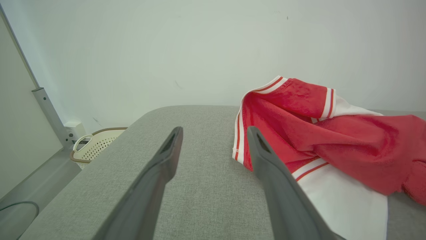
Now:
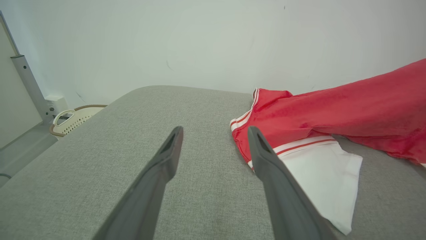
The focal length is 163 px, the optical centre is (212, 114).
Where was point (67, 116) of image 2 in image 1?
[86, 140]
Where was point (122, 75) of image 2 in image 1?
[134, 97]
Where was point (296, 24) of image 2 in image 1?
[300, 32]
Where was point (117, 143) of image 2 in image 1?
[136, 173]
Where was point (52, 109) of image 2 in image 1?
[71, 135]
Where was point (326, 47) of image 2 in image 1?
[335, 52]
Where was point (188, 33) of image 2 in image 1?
[194, 53]
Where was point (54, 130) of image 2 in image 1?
[74, 156]
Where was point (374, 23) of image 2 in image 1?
[382, 23]
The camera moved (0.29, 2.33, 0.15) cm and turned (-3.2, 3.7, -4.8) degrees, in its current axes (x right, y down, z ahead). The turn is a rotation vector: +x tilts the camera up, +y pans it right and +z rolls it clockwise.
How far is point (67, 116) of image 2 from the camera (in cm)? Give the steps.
In image 1: (86, 140)
Lens distortion: too large to triangulate
Depth by eye ≈ 65.8 cm
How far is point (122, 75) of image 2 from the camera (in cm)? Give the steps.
In image 1: (134, 97)
Lens distortion: small
With the camera's turn undone = (134, 97) rotated by (3.2, -3.7, 4.8) degrees = (122, 80)
Parallax in y = 80 - 75 = 5 px, too small to triangulate
Depth by eye ≈ 65.7 cm
